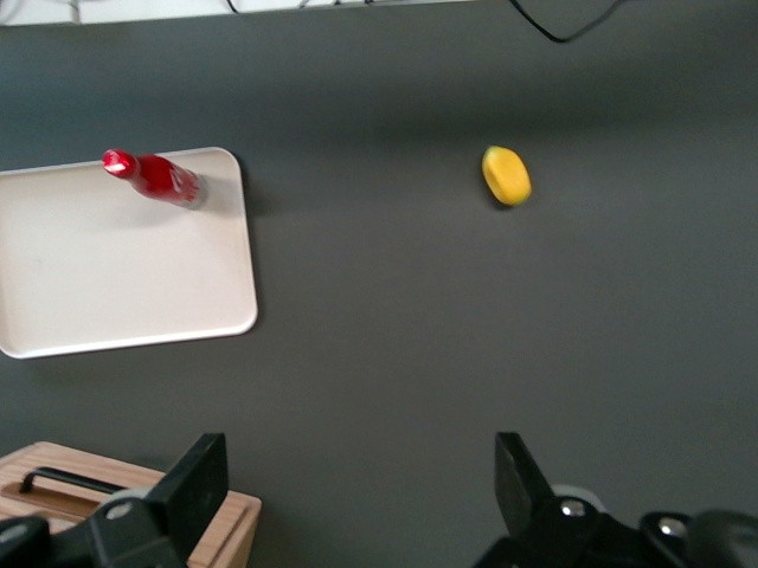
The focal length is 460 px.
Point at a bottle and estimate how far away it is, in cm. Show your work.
Position in the image: (151, 174)
Edges: (144, 194), (162, 158)
Span in pixels = √((162 - 144)² + (194 - 158)²) = 40 px
Real span ≈ 4.5 cm
Distance = focal length · real span / span in pixels = 460 · 4.5 / 40 = 51.8 cm
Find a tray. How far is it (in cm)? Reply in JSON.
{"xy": [109, 266], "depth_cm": 64.5}
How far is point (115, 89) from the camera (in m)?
0.641
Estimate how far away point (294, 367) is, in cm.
65.6
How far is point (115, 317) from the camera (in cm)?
64.7
